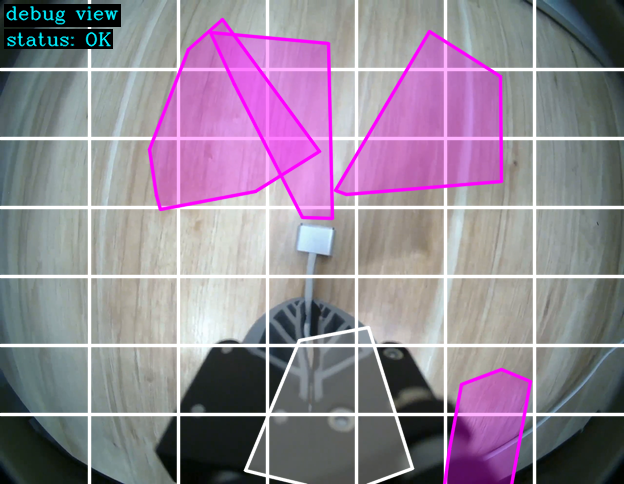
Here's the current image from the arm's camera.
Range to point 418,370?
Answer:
6.4 centimetres
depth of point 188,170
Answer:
12.1 centimetres
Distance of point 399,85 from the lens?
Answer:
11.3 centimetres
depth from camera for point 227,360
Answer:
6.9 centimetres
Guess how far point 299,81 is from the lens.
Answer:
11.6 centimetres
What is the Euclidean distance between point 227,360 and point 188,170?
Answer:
9.8 centimetres
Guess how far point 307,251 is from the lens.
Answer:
11.4 centimetres
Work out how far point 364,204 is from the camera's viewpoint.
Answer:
11.6 centimetres
